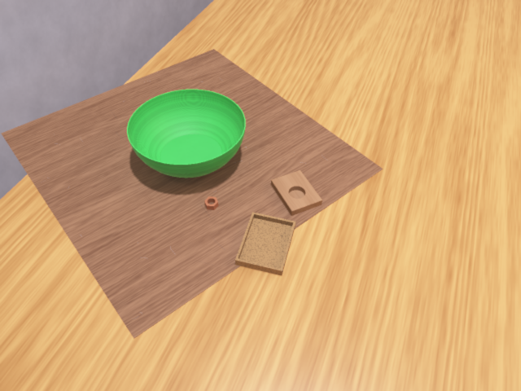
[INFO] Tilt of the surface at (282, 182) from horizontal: 0 degrees
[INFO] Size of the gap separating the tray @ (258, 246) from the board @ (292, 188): 1.6 cm
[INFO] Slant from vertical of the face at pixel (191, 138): 90 degrees
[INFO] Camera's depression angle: 48 degrees
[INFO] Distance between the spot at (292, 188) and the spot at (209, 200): 11.4 cm
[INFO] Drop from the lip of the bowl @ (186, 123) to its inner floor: 5.7 cm
